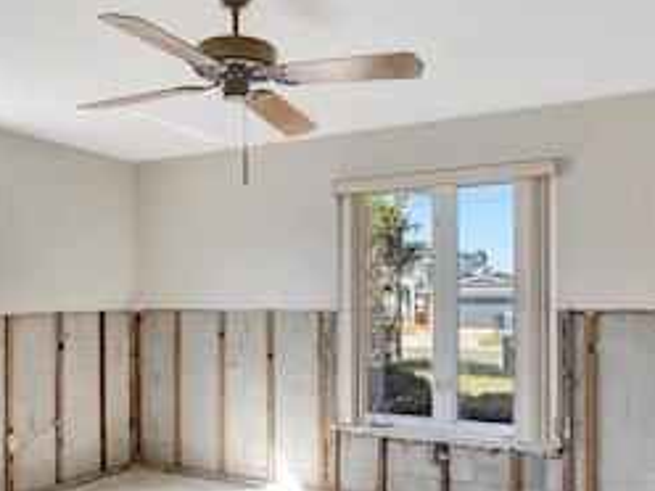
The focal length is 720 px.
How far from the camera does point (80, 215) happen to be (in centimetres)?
554

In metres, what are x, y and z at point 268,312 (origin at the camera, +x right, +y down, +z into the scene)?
(-0.47, 0.53, 5.47)

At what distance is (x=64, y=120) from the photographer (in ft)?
15.4

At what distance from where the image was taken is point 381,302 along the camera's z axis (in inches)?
203

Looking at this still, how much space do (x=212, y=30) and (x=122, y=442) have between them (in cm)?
389

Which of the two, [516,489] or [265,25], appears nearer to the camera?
[265,25]

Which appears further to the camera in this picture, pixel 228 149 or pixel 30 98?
pixel 228 149

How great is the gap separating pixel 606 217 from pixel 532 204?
0.44 m

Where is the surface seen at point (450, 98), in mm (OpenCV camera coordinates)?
(720, -855, 4405)

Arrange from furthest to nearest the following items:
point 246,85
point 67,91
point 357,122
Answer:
point 357,122 > point 67,91 > point 246,85

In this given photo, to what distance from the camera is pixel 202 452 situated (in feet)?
18.6

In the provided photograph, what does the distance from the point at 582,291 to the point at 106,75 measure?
302 centimetres

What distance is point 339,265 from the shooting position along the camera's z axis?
17.1ft

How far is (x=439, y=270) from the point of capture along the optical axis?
4.92m

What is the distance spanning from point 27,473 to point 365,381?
2547 millimetres

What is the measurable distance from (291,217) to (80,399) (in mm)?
2199

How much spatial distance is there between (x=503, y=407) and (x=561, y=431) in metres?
0.44

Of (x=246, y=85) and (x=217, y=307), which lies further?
(x=217, y=307)

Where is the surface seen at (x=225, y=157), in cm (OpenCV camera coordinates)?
(-81, -68, 569)

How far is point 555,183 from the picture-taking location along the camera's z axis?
453 cm

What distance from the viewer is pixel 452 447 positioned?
4704mm

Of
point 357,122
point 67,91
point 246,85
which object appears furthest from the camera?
point 357,122

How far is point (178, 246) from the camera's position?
5.88m
